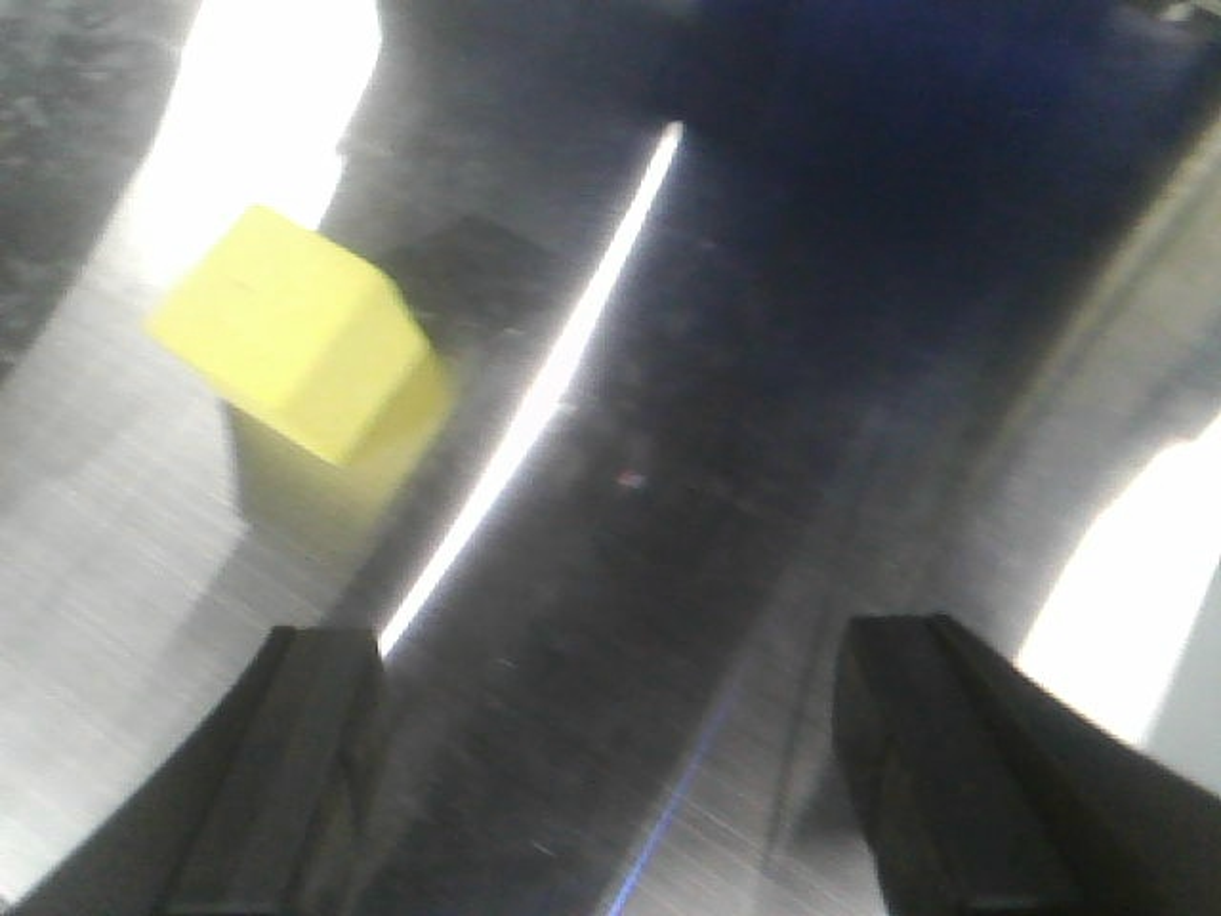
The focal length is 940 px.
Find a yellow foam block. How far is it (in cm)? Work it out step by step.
Position in the image: (302, 334)
Endpoints: (206, 256), (386, 403)
Span in the image = sqrt((386 - 206)^2 + (403 - 256)^2) = 232 px
Actual span: about 8.1 cm
Depth = focal length * actual span / span in the image = 940 * 8.1 / 232 = 32.8 cm
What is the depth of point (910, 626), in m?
0.104
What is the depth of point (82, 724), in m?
0.322
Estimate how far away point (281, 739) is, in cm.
8.9
